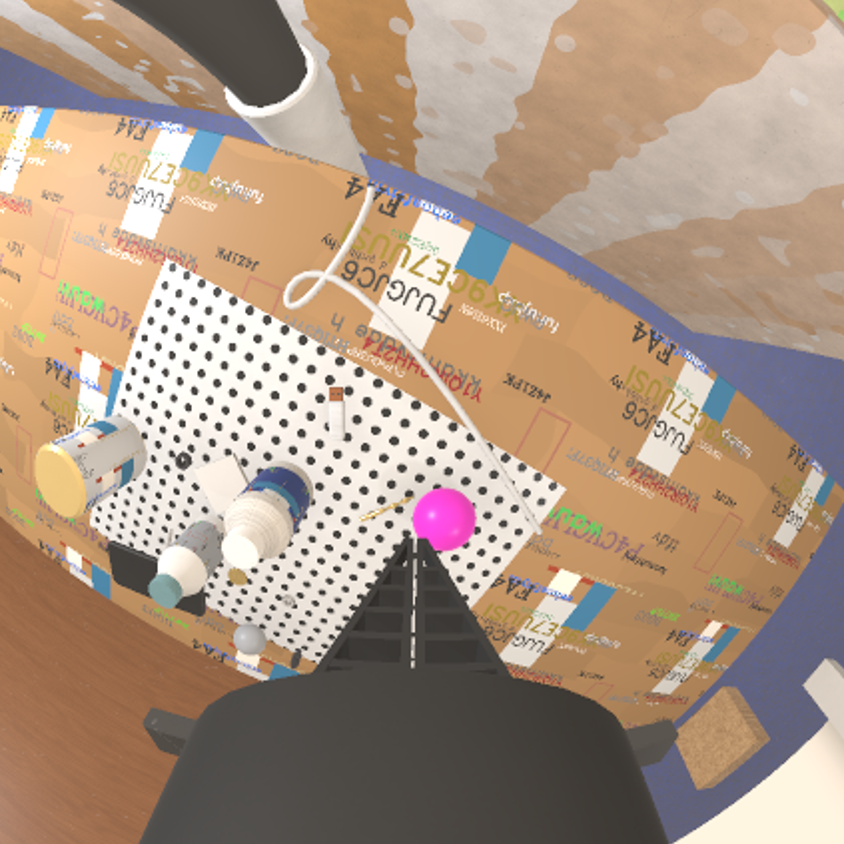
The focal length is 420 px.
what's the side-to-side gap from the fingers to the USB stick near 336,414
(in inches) Left: 2.8in.
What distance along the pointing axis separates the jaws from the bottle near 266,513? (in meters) 0.136m.
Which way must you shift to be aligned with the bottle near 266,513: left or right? Left.
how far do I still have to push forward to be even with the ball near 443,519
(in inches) 6.7in.
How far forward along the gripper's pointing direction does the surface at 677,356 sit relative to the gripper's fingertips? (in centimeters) 22.2cm.
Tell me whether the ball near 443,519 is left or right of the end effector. Right.
